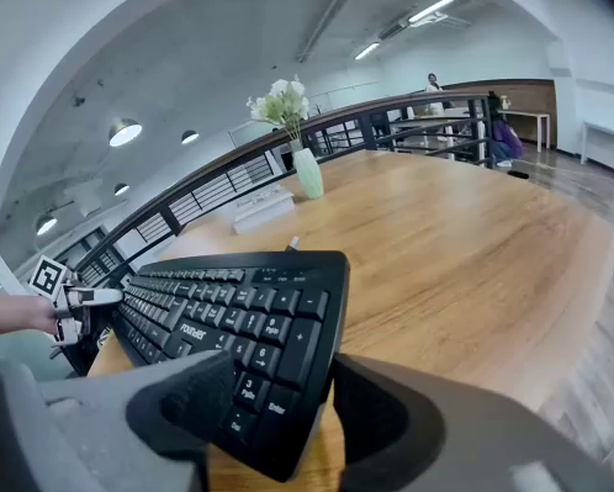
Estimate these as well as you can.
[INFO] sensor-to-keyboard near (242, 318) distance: 11 centimetres
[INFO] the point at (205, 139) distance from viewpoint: 533 centimetres
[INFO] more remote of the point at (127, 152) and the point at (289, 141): The point at (127, 152)
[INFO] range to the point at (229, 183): 614 centimetres
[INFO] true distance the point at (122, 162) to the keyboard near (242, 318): 797 centimetres
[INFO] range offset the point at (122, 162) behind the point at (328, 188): 374 centimetres
